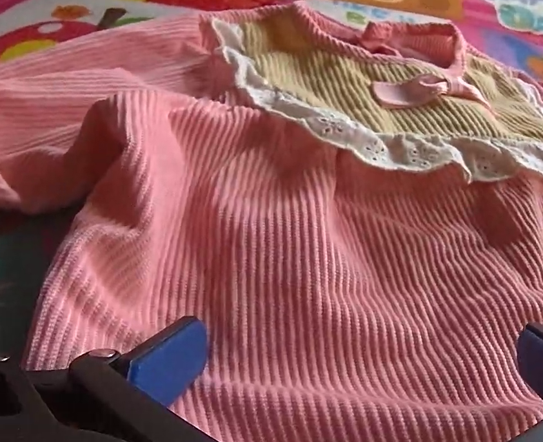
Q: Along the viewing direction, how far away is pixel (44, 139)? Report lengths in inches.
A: 7.6 inches or so.
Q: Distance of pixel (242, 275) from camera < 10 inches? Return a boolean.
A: True
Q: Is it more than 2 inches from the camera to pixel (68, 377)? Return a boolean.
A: True
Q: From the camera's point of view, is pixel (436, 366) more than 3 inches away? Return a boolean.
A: True
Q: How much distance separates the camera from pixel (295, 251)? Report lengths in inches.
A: About 6.8 inches from the camera.
